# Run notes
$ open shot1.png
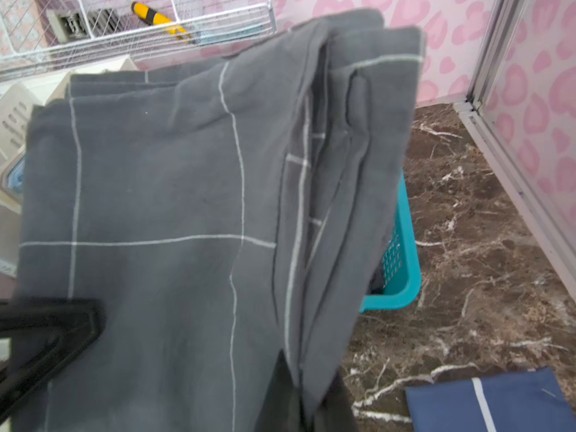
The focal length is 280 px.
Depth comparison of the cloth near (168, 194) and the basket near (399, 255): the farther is the basket.
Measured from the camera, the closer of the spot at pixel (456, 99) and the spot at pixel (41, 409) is the spot at pixel (41, 409).
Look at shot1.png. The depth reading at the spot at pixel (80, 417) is 13.4 centimeters.
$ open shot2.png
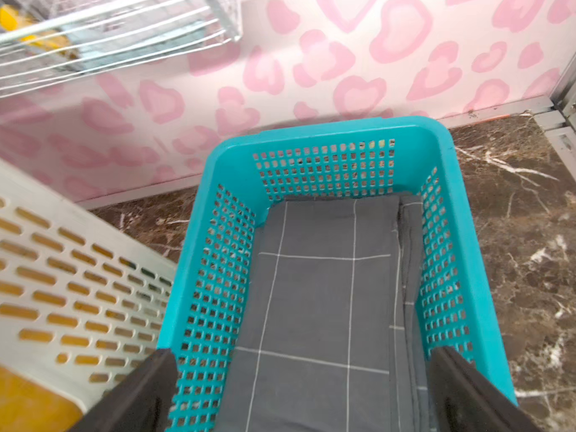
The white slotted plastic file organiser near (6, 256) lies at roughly 20.2 centimeters from the camera.
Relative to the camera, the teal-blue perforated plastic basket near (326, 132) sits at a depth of 30.9 centimeters.
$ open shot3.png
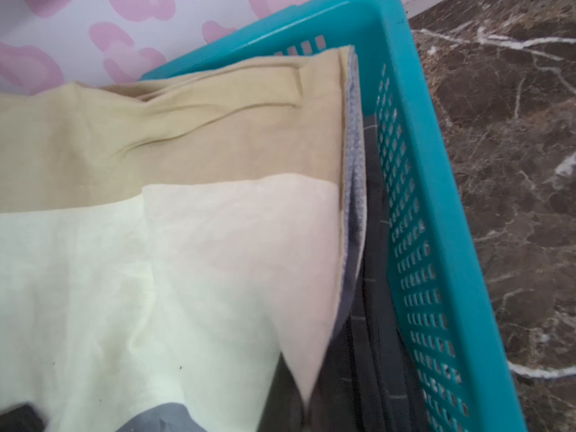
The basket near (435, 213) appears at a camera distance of 12.3 centimeters.
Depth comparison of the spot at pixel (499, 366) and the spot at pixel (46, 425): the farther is the spot at pixel (46, 425).
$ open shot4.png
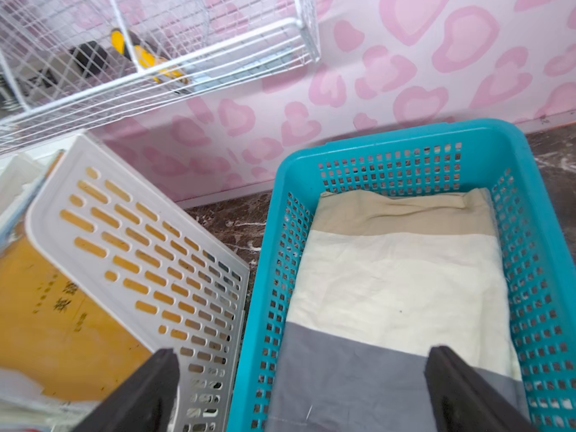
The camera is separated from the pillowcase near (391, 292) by 29.0 centimeters.
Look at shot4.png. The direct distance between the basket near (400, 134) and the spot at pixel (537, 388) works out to 24.5 centimeters.
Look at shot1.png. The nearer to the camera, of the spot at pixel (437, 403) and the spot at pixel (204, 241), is the spot at pixel (204, 241).
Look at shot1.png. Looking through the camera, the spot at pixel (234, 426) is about 13.1 centimeters away.
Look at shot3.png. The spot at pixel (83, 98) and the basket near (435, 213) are 17.8 centimeters apart.
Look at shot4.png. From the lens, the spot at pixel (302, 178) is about 37.6 centimeters away.
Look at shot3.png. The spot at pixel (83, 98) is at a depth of 14.4 centimeters.
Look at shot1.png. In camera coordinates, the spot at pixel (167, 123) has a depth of 13.3 centimeters.
